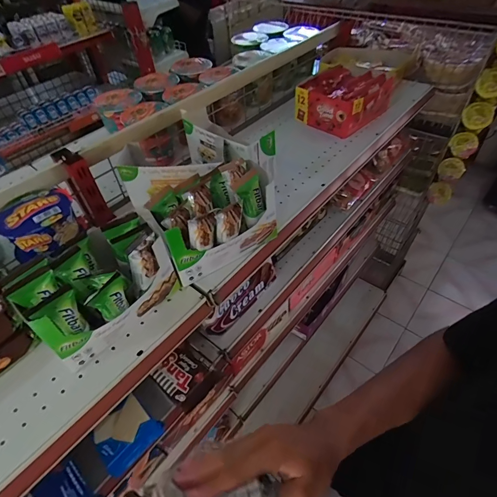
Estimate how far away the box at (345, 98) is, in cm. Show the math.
Opposite edges: (294, 95), (392, 95)
Physical size ≈ 24.0 cm
Size in the image = 392 - 294 = 98 px
Focal length ≈ 330 px
Distance = focal length × physical size / size in the image = 330 × 24.0 / 98 = 80.8 cm
